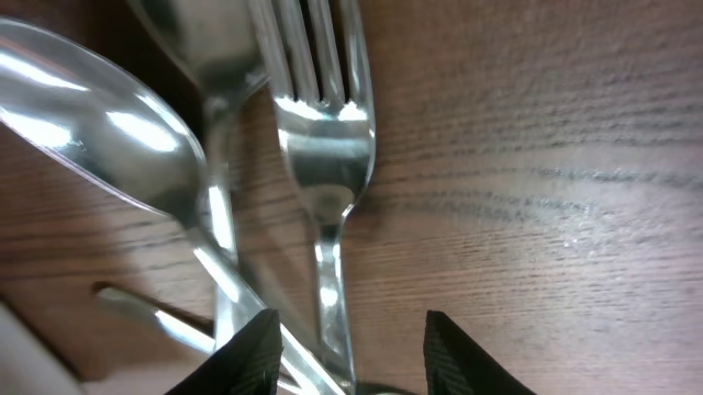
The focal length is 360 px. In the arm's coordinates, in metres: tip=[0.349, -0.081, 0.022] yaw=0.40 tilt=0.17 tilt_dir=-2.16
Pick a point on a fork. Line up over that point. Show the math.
Fork: pixel (325, 121)
Where the gripper would land: (361, 252)
Error right in the image: about -0.009 m
Error up in the image: about 0.048 m
Image right, in the arm's axes = (cos(yaw), sin(yaw)) = (cos(0.40), sin(0.40)) = (0.921, 0.389)
Image up, in the arm's axes = (-sin(yaw), cos(yaw)) = (-0.389, 0.921)
Move = error right * image right + error up * image up = -0.009 * (0.921, 0.389) + 0.048 * (-0.389, 0.921) = (-0.027, 0.041) m
Goal = tip + move = (0.349, -0.081) + (-0.027, 0.041) = (0.322, -0.040) m
Distance to move = sqrt((-0.027)^2 + 0.041^2) = 0.049 m
Already lined up (within 0.02 m)? 0.049 >= 0.02, so no
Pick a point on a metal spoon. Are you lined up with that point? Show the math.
Metal spoon: pixel (81, 110)
Where the gripper would land: (361, 252)
Error right in the image: about -0.069 m
Error up in the image: about 0.052 m
Image right, in the arm's axes = (cos(yaw), sin(yaw)) = (cos(0.40), sin(0.40)) = (0.921, 0.389)
Image up, in the arm's axes = (-sin(yaw), cos(yaw)) = (-0.389, 0.921)
Move = error right * image right + error up * image up = -0.069 * (0.921, 0.389) + 0.052 * (-0.389, 0.921) = (-0.084, 0.021) m
Goal = tip + move = (0.349, -0.081) + (-0.084, 0.021) = (0.265, -0.060) m
Distance to move = sqrt((-0.084)^2 + 0.021^2) = 0.087 m
Lined up (within 0.02 m)? 0.087 >= 0.02, so no
